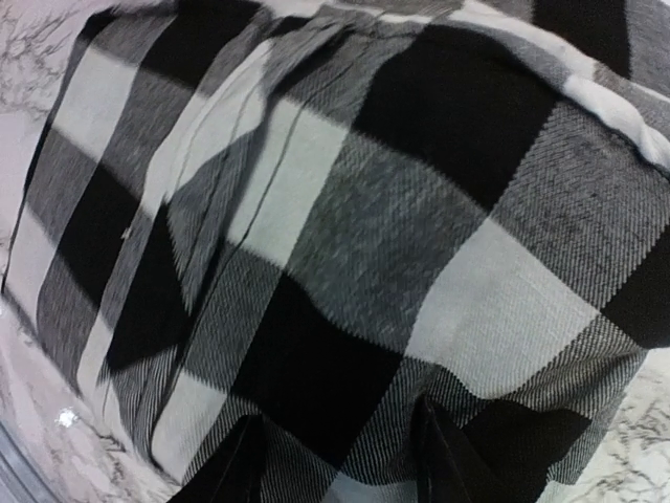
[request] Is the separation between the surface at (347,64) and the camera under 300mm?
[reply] Yes.
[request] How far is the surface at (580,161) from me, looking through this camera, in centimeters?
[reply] About 8.8cm.
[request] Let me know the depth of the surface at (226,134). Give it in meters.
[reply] About 0.114m.
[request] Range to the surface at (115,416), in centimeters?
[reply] About 12.0cm.
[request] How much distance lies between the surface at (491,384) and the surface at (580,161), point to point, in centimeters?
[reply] About 7.0cm.
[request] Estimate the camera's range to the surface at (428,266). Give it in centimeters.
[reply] About 9.5cm.
